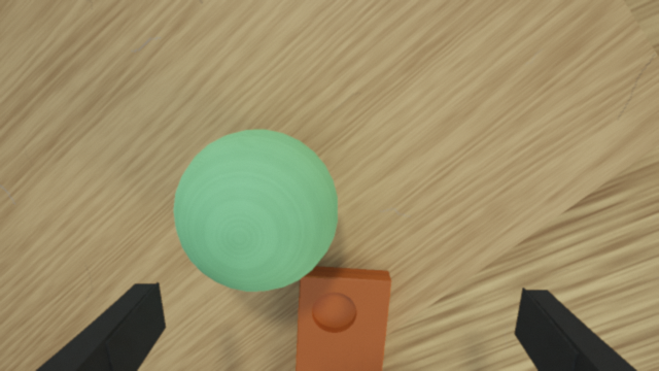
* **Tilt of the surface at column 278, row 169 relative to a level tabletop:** 50°
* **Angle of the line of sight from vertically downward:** 13°
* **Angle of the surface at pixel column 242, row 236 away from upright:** 86°
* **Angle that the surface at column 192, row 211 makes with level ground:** 36°
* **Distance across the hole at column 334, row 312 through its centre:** 0.02 metres
